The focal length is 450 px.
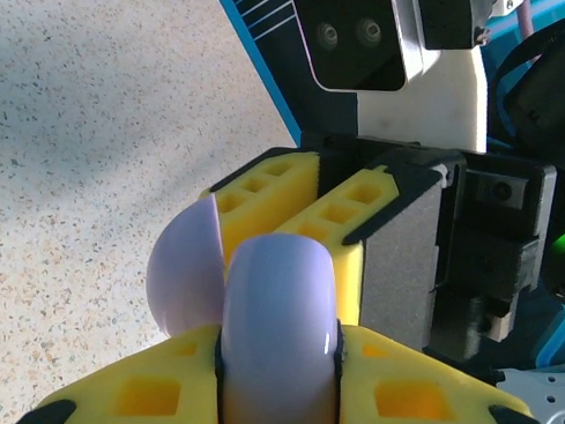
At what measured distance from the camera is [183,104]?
0.41 metres

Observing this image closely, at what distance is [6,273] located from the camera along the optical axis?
0.717ft

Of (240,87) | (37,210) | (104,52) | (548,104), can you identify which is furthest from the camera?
(240,87)

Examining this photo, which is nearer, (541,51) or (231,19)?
(541,51)

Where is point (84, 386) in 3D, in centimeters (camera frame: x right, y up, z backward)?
(-2.9, -2.6, -6.7)

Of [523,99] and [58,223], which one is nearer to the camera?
[523,99]

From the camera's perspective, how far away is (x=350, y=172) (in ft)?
0.54

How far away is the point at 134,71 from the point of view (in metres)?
0.36

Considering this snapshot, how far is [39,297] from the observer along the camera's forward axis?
0.23m

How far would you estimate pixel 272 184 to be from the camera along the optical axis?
0.14 meters

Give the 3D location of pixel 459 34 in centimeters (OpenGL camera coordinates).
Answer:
(5.6, 5.6, -13.9)

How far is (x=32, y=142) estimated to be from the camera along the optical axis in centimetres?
25.5

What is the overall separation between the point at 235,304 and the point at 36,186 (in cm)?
21.9

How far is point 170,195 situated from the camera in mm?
346

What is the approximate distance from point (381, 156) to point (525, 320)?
0.60 meters

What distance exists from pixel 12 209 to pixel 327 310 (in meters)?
0.22

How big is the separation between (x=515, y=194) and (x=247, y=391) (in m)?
0.11

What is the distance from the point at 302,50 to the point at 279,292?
59.5 centimetres

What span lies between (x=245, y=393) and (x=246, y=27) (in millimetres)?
626

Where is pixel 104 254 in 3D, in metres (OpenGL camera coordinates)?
(-0.109, -0.026, -0.274)

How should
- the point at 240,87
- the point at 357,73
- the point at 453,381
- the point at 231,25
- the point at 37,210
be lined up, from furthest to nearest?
the point at 231,25, the point at 240,87, the point at 37,210, the point at 357,73, the point at 453,381

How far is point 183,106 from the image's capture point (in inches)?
15.89

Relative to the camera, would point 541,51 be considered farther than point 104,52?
No
